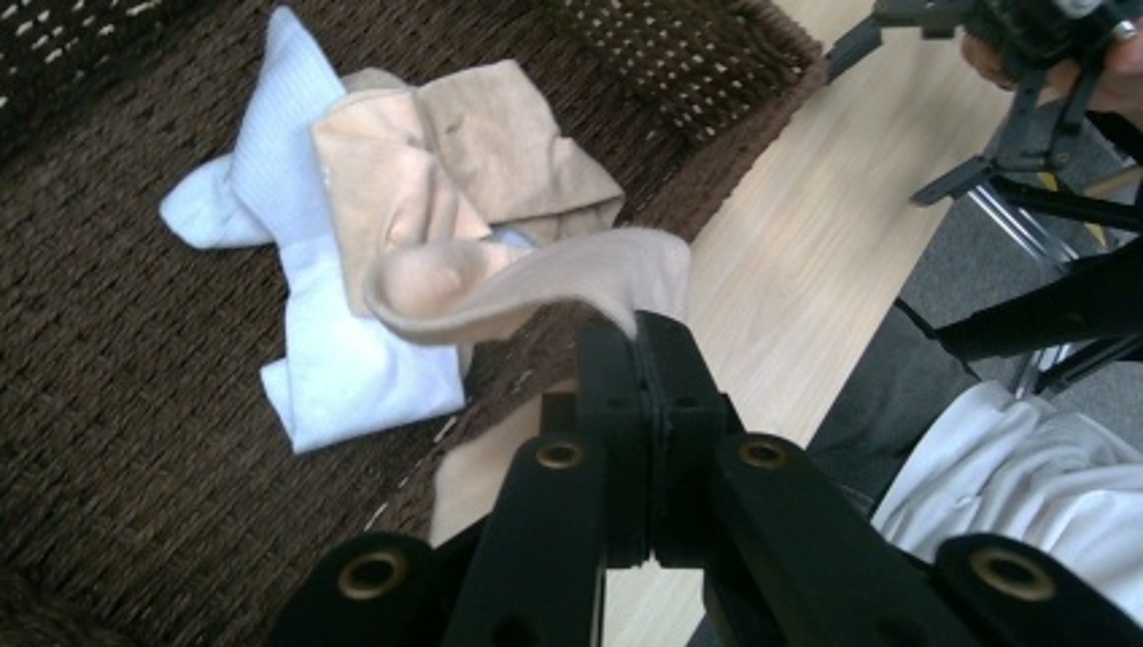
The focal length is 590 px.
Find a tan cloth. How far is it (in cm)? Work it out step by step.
Pixel: (459, 128)
Edge pixels: (331, 204), (552, 125)
Apparent size = sqrt((552 - 331)^2 + (204 - 125)^2) = 235 px
Physical size ≈ 11.7 cm
Depth = focal length * physical size / apparent size = 590 * 11.7 / 235 = 29.4 cm
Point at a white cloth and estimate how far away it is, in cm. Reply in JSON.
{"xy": [1017, 470], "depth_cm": 41.9}
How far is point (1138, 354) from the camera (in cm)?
115.5
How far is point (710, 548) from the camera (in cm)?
7.9
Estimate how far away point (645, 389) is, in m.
0.089
